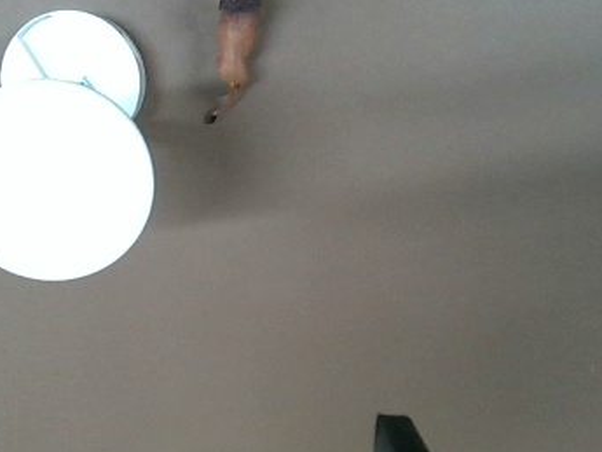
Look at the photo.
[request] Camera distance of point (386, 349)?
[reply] approximately 66.8 centimeters
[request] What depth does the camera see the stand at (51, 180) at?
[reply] approximately 36.7 centimeters
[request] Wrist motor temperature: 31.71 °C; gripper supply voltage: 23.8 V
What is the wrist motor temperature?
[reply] The wrist motor temperature is 31.71 °C.
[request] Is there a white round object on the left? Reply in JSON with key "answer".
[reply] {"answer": "yes"}
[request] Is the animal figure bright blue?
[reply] No, the animal figure is reddish-brown with a dark part near the top edge.
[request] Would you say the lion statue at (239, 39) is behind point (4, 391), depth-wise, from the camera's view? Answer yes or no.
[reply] no
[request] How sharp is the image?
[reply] Slightly soft and grainy
